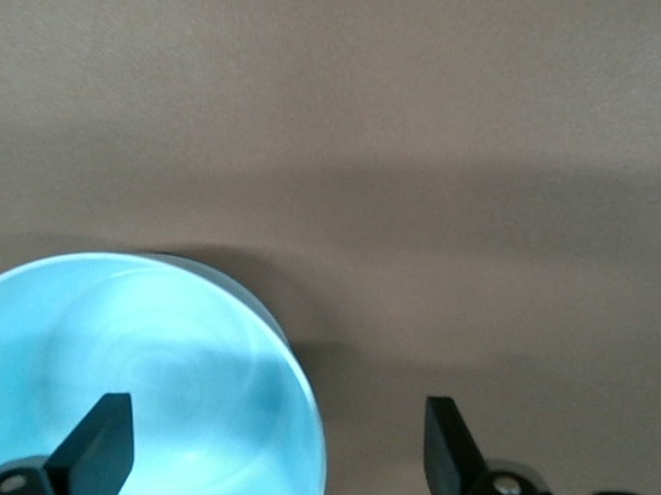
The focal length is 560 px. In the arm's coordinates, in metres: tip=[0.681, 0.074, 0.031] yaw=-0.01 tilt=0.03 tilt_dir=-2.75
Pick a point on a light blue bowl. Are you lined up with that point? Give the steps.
Light blue bowl: at (62, 331)
Spot straight below the gripper: (289, 381)
Offset right in the picture ≈ -0.078 m
Offset up in the picture ≈ 0.016 m
Picture right, in the arm's axes = (cos(yaw), sin(yaw)) = (cos(-0.01), sin(-0.01)) = (1.000, -0.010)
Picture up, in the arm's axes = (-sin(yaw), cos(yaw)) = (0.010, 1.000)
Move = offset right × picture right + offset up × picture up = -0.078 × (1.000, -0.010) + 0.016 × (0.010, 1.000) = (-0.078, 0.017) m
Target = tip + move = (0.681, 0.074) + (-0.078, 0.017) = (0.603, 0.091) m
Length of the move = √((-0.078)² + 0.017²) = 0.080 m
Lined up (within 0.02 m)? 0.080 ≥ 0.02, so no
